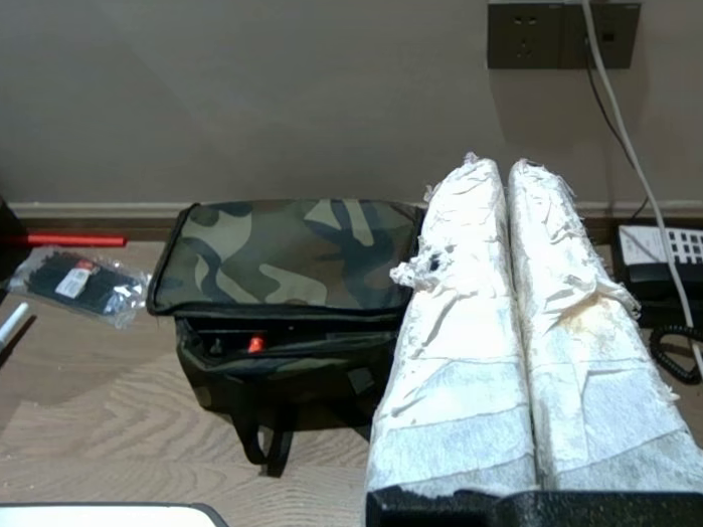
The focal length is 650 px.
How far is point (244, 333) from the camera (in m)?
0.77
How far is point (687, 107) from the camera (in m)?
0.86
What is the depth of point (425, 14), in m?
0.77
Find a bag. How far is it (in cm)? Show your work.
Location: (281, 298)
Edges: (254, 463), (293, 200)
Size in pixels = √((293 − 254)² + (463 − 200)²) = 266 px
Actual size ≈ 33.0 cm
Distance = focal length × actual size ÷ size in pixels = 650 × 33.0 ÷ 266 = 80.6 cm
